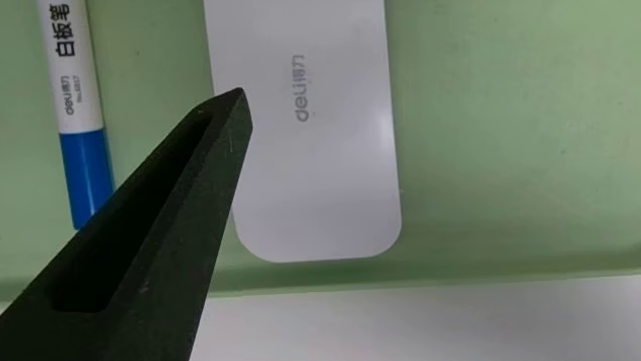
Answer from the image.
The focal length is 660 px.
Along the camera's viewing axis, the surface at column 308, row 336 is 0.290 m out.
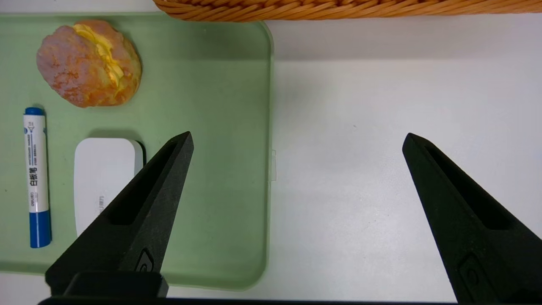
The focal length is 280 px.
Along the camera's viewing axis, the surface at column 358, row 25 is 0.252 m out.
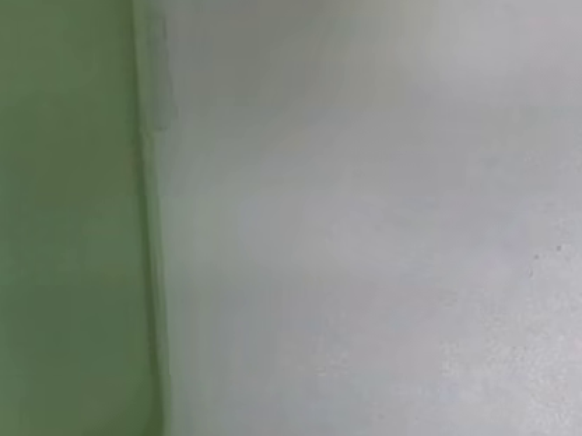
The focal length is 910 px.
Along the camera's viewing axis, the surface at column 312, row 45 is 0.238 m out.
